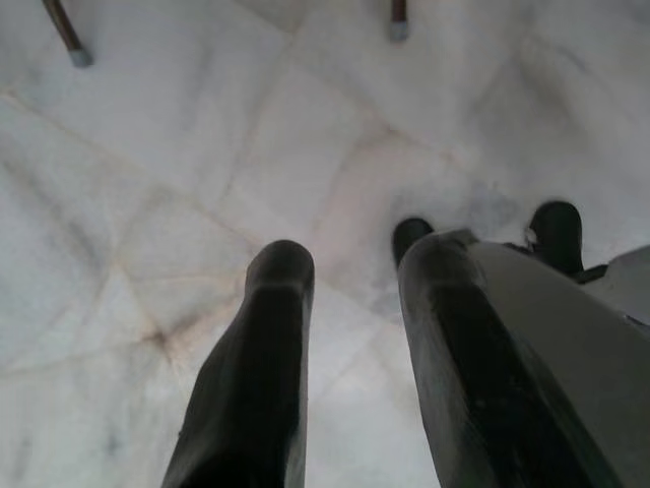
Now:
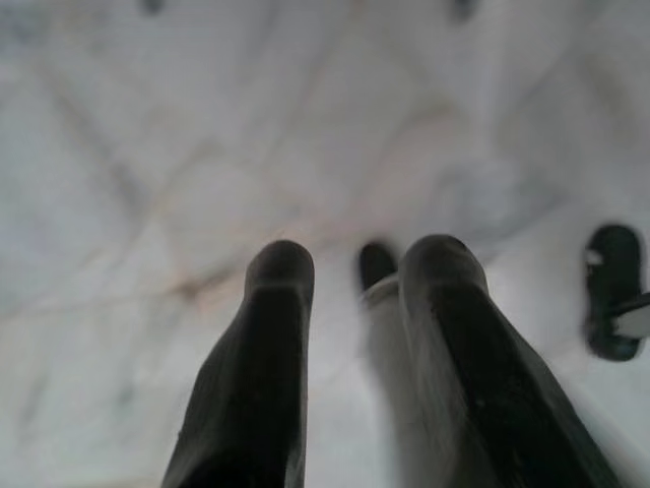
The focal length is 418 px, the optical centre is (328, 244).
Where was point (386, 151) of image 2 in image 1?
[335, 181]
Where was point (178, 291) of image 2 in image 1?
[149, 339]
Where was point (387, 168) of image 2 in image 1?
[338, 197]
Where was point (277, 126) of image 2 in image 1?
[225, 167]
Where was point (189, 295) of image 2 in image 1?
[160, 342]
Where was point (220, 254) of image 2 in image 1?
[186, 299]
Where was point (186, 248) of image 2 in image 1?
[151, 297]
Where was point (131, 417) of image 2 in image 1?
[119, 466]
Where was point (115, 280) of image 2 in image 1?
[85, 335]
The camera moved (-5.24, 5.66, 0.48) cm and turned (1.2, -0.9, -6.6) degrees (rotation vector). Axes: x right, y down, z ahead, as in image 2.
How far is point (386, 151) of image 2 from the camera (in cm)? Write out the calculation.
In image 1: (335, 181)
Lens distortion: small
Without the rotation = (335, 181) rotated by (-1.2, 0.9, 6.6) degrees = (348, 191)
Shift in y = 191 - 151 = 40 px
Pixels from centre = 191 - 244 = -53 px
Depth = (focal length · move down - pixels from centre · move ahead) / shift = (418 · 5.66 - (-53) · 0.48) / 40 = (2365.88 - (-25.44)) / 40 = 2391.32 / 40 = 59.8 cm
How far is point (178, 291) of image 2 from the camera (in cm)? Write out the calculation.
In image 1: (149, 339)
Lens distortion: small
Without the rotation = (149, 339) rotated by (-1.2, 0.9, 6.6) degrees = (146, 327)
Shift in y = 327 - 291 = 36 px
Pixels from centre = 327 - 244 = 83 px
Depth = (focal length · move down - pixels from centre · move ahead) / shift = (418 · 5.66 - 83 · 0.48) / 36 = (2365.88 - 39.84) / 36 = 2326.04 / 36 = 64.6 cm
